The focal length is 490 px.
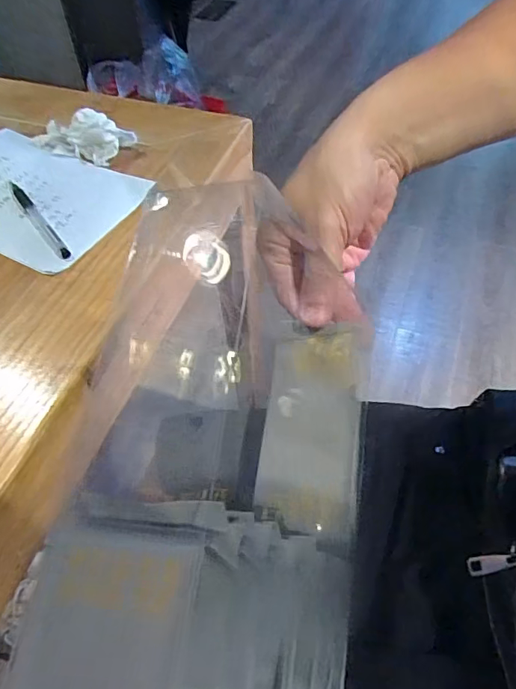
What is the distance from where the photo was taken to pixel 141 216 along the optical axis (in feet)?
1.52

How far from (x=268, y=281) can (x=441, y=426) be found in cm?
22.8

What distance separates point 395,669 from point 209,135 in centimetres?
53.4

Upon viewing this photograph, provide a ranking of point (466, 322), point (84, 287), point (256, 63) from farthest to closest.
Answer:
point (256, 63), point (466, 322), point (84, 287)

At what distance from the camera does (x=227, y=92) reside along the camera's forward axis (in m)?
2.21

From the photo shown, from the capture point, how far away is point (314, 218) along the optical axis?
293mm

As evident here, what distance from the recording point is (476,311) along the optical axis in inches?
53.59

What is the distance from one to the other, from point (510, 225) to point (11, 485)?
5.704 feet

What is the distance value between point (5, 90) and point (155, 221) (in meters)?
0.34

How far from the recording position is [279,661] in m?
0.19

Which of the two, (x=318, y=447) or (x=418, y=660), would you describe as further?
(x=418, y=660)

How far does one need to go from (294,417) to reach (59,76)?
7.030 ft

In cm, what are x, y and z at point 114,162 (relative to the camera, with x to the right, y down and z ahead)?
(-15.3, -19.4, 52.9)

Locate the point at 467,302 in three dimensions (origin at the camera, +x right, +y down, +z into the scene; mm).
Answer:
(585, -118, 1376)

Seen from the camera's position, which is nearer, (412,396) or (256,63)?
(412,396)

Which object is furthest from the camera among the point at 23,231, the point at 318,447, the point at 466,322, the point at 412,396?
the point at 466,322

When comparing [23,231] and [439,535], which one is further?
[23,231]

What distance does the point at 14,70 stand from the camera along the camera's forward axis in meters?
1.94

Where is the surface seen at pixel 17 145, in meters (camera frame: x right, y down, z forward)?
(-0.258, -0.213, 0.530)

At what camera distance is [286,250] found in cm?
31.2

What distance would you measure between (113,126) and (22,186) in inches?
4.43

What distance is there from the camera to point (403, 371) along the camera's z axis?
1.22m

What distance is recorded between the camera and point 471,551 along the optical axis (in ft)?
1.17
